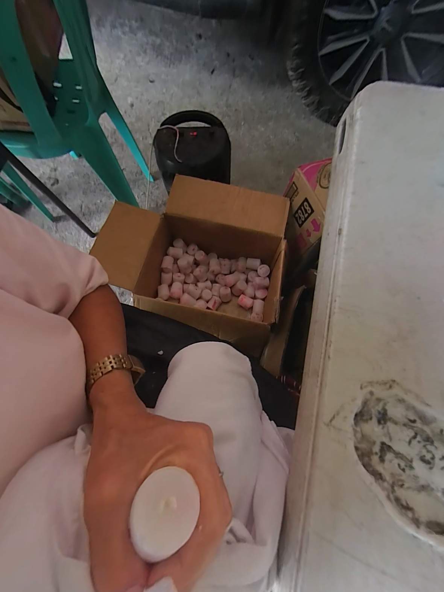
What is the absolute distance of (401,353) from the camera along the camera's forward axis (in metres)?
0.179

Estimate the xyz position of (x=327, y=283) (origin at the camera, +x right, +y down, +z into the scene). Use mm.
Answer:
(98, -12, 213)

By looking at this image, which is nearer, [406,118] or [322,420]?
[322,420]

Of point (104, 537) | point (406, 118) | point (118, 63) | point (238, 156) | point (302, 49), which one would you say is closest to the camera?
point (104, 537)

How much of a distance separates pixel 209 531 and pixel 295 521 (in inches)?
3.24

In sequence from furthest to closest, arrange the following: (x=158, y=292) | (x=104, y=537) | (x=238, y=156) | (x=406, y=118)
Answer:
(x=238, y=156) > (x=158, y=292) > (x=406, y=118) > (x=104, y=537)

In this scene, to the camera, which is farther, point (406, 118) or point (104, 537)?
point (406, 118)

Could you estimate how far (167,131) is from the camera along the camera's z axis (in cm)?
70.6

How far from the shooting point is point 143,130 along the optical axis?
1.266m

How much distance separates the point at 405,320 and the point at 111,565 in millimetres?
241

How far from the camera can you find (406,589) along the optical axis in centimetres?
14.0

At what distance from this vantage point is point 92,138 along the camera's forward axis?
76.8 centimetres

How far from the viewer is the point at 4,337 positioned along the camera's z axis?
14.4cm

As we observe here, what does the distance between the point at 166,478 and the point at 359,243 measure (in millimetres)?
229

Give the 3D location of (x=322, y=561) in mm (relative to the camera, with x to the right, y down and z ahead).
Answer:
(64, 169, 146)

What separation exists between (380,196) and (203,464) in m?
0.268

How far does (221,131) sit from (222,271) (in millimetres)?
432

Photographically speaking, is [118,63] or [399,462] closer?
[399,462]

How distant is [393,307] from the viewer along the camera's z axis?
0.189 meters

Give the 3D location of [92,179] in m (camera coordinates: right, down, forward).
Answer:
(-0.659, -0.592, 1.167)

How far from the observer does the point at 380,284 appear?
19.5 cm

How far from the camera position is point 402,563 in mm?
144

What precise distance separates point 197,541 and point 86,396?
13.5 cm
